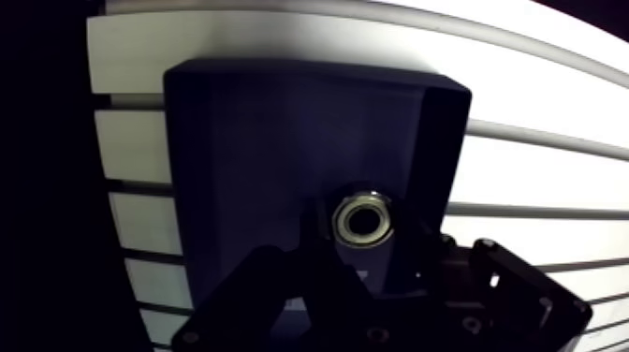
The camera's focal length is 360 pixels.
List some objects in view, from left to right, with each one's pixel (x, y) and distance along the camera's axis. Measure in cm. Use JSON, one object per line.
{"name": "dark blue box", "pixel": [250, 140], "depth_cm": 17.0}
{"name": "metal ring", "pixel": [373, 200], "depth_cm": 17.4}

